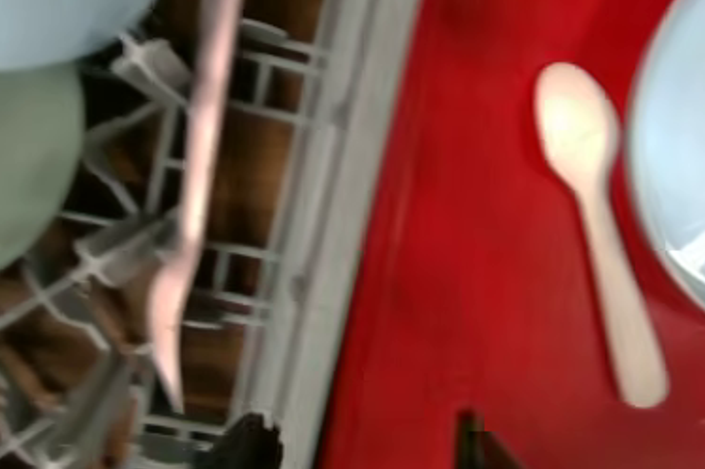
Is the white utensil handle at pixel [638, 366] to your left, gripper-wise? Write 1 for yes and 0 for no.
0
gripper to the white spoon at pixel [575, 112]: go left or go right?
Right, judging by the image.
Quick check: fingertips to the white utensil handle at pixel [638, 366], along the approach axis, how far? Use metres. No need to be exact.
Approximately 0.15 m.
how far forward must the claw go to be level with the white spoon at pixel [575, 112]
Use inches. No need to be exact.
About 7 in, forward only.
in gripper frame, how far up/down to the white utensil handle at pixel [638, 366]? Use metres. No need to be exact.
It's 0.10 m down.
